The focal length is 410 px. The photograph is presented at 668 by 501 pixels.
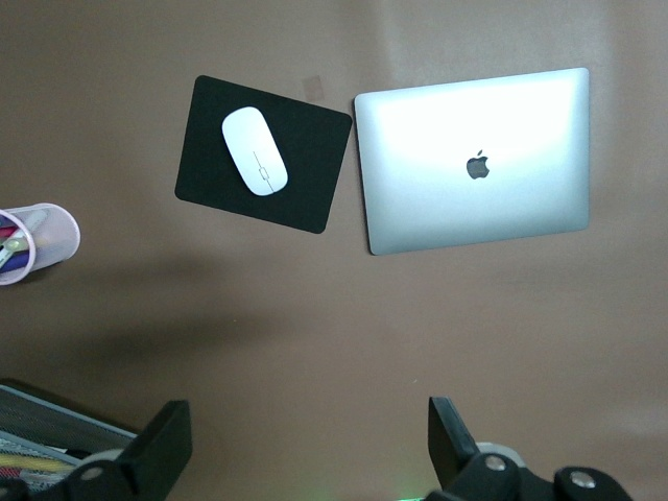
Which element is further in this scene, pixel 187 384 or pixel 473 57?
pixel 187 384

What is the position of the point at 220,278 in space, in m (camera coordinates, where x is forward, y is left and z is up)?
(0.565, 0.163, -0.032)

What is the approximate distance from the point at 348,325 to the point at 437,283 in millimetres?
141

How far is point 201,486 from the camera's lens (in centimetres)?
63.1

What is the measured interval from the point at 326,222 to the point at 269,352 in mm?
206

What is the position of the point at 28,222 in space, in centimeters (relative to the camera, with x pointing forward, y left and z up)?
(47.1, 36.3, 3.8)

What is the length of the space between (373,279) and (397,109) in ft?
0.749

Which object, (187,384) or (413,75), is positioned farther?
(187,384)

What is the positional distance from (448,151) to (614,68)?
23.7 cm

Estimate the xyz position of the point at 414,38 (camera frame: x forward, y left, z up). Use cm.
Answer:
(50.6, -9.8, 27.3)

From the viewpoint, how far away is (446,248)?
560mm

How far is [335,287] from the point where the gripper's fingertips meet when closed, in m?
0.406

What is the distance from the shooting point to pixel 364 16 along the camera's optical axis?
0.500 meters

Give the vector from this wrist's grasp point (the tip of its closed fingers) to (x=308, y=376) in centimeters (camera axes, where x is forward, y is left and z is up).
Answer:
(43.3, 3.2, -11.7)

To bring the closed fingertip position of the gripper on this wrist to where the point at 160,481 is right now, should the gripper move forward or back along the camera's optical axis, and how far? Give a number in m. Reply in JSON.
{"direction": "back", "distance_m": 0.041}

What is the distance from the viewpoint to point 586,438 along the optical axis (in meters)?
0.627

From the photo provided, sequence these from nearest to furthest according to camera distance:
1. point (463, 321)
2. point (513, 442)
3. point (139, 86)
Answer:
point (139, 86), point (463, 321), point (513, 442)

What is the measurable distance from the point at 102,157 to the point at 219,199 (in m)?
0.161

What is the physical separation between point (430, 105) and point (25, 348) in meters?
0.660

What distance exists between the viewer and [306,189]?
0.542 m

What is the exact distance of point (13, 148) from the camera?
1.720 ft

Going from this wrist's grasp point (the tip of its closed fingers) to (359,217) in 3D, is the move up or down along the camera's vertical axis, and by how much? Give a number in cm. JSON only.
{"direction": "up", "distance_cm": 11.3}

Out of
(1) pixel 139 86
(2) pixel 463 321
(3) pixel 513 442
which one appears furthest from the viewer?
(3) pixel 513 442

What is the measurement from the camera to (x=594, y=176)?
0.545 m

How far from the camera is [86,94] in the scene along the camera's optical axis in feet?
1.682

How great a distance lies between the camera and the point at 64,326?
575 mm
